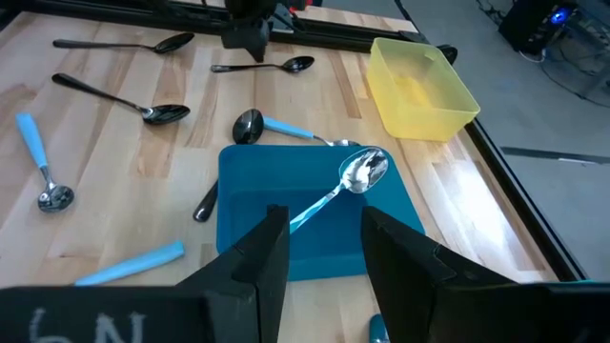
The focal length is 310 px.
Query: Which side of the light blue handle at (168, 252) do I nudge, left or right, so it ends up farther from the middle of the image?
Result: right
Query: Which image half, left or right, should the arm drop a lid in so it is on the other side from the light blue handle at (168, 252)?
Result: right
